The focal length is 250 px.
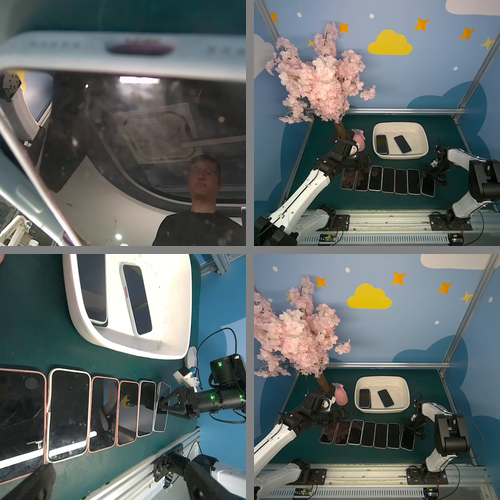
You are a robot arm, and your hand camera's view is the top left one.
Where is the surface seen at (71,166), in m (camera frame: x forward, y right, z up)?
(0.076, -0.016, -0.012)

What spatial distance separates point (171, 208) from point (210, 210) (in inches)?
0.50

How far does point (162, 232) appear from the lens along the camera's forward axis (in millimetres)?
94

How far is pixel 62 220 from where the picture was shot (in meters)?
0.099

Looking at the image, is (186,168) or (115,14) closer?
(115,14)

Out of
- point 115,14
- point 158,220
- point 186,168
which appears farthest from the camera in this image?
point 158,220

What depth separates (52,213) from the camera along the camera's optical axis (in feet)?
0.328

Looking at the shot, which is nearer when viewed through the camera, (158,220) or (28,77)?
(28,77)

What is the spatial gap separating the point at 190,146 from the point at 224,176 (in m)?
0.014

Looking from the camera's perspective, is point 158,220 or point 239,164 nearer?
point 239,164

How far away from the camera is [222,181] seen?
0.219 ft

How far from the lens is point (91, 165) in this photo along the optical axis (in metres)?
0.074

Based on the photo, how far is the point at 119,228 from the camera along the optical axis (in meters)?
0.101

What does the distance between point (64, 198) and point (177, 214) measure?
1.59 inches

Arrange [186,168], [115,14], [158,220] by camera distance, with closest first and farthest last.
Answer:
[115,14] → [186,168] → [158,220]

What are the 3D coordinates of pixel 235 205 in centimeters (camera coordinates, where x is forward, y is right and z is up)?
(7.2, 3.3, -2.3)

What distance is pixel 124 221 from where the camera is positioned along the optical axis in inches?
3.79

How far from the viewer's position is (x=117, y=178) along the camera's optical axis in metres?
0.077

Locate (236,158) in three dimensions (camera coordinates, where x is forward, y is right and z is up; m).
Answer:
(0.059, 0.028, -0.008)

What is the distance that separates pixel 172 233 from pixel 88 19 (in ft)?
0.252

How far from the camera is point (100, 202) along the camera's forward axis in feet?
0.293
